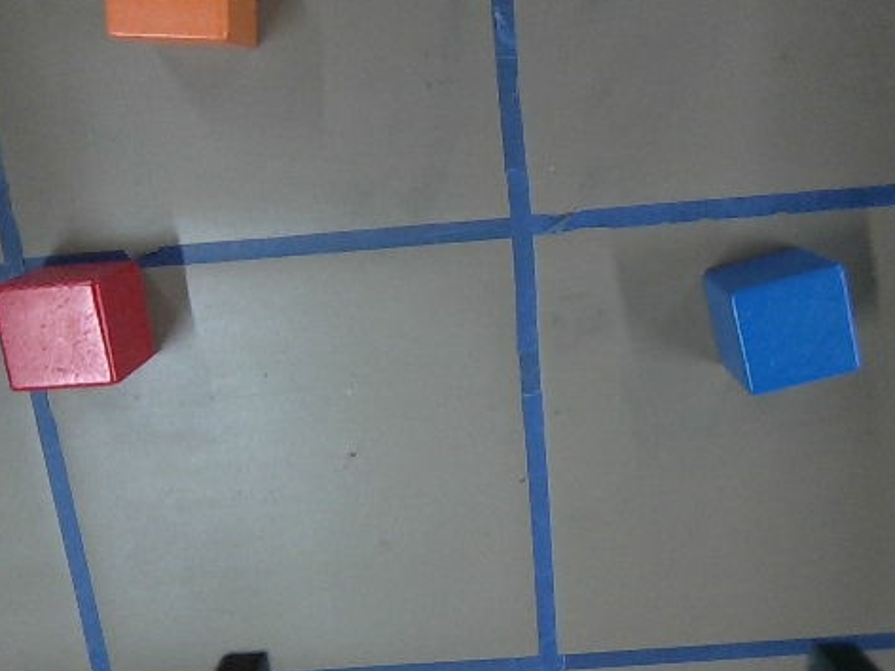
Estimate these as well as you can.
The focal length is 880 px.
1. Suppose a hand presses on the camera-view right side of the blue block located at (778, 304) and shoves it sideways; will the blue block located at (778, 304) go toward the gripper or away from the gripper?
toward the gripper
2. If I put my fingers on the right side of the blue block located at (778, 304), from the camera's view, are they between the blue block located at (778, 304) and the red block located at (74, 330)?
no
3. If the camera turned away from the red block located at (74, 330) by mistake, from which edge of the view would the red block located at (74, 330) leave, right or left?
left
